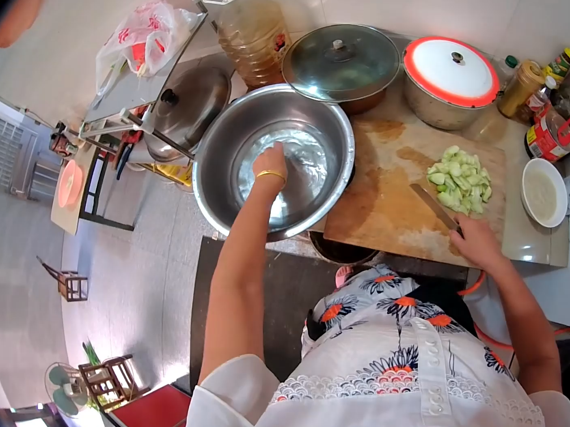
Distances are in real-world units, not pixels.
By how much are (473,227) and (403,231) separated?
15.2 centimetres

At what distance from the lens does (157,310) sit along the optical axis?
56.41 inches

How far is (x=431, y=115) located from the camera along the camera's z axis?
0.443m

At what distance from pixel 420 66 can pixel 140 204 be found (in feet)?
6.138

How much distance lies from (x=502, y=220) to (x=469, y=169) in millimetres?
142

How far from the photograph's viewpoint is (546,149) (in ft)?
1.033

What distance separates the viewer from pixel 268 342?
1291mm

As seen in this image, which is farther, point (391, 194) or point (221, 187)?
point (221, 187)

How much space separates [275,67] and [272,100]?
0.334ft

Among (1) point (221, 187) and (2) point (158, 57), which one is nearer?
(2) point (158, 57)

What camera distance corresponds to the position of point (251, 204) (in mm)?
396

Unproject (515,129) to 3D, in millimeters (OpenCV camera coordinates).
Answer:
(603, -237, 421)

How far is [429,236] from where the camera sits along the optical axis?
0.437 metres

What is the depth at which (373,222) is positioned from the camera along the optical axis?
0.473 meters

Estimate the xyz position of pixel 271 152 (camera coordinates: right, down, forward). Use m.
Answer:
(-0.029, -0.122, 0.496)

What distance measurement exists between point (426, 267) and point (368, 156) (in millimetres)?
825

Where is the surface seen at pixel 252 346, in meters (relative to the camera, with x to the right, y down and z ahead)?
(-0.043, 0.150, 0.254)

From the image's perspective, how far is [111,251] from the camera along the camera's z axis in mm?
1567

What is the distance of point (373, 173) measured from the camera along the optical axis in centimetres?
49.5

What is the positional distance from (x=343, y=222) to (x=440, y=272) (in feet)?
2.889
